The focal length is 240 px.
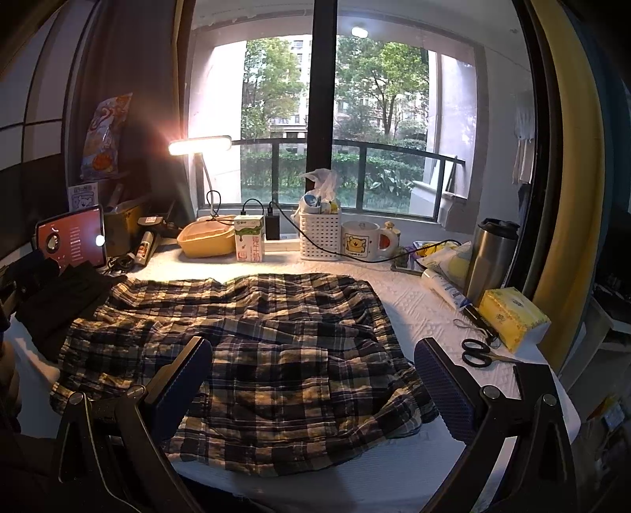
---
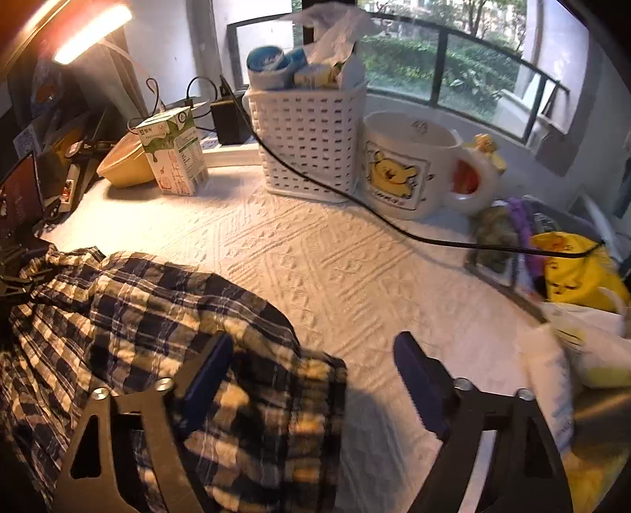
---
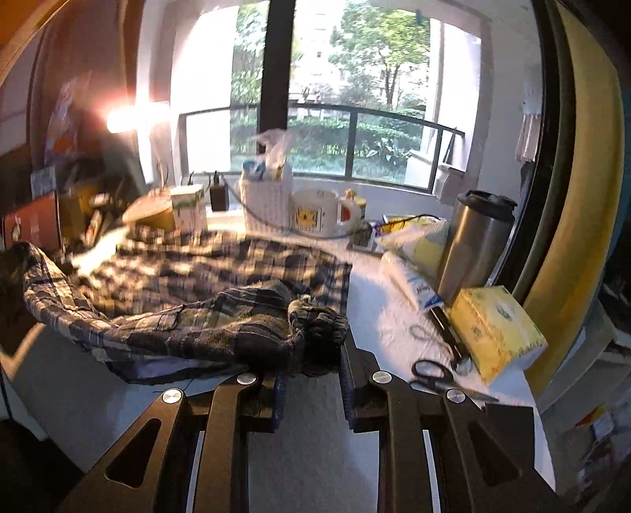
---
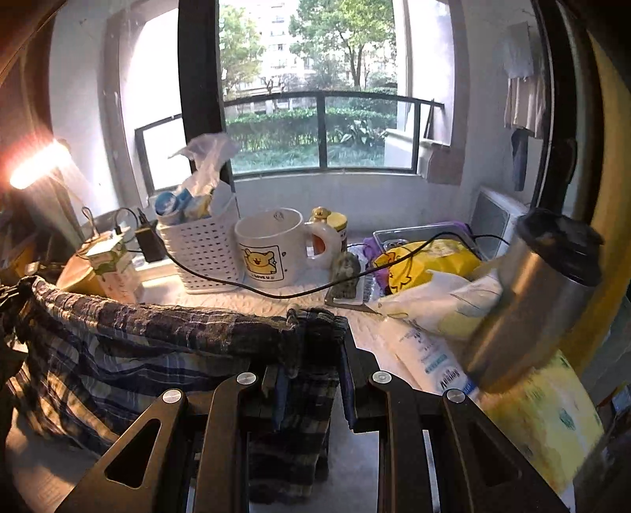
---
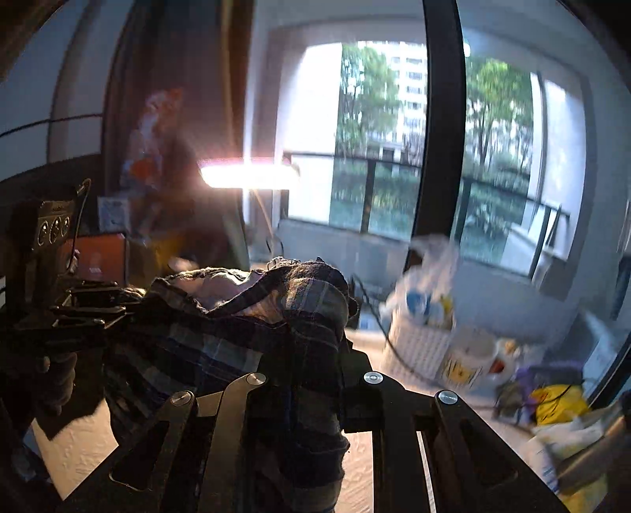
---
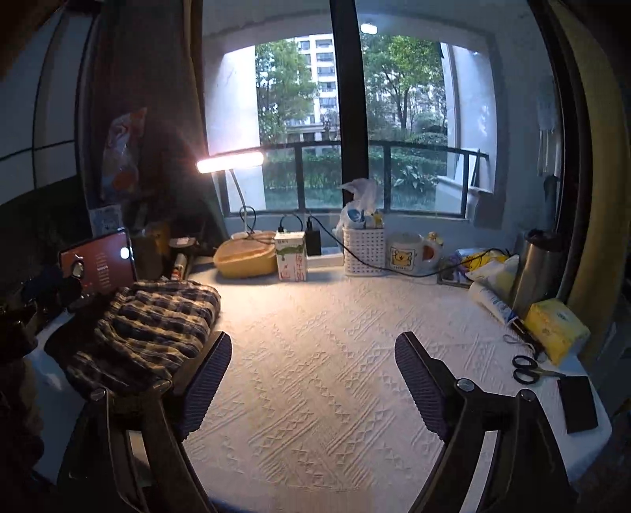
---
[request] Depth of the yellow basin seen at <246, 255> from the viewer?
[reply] 22.2 in
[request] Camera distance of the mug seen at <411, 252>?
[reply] 20.7 in
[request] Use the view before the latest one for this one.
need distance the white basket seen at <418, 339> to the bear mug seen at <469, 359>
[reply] 3.8 in
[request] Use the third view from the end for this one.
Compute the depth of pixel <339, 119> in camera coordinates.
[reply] 63.4 in
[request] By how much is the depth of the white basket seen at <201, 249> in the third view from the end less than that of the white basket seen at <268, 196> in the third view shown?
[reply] 6.2 in
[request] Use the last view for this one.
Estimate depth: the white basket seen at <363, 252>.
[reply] 21.4 in
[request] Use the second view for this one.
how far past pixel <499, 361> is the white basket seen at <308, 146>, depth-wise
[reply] 2.5 in
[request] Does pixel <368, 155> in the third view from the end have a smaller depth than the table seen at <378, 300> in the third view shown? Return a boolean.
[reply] false
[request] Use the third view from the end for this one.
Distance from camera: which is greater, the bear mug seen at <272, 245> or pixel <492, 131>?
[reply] pixel <492, 131>
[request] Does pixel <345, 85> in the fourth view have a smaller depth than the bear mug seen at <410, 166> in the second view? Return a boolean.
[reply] false
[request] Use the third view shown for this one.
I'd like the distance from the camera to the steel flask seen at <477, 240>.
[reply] 10.0 in
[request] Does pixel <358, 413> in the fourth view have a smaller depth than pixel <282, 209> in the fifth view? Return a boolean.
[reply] true
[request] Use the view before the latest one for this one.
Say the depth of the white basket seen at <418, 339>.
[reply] 12.5 in
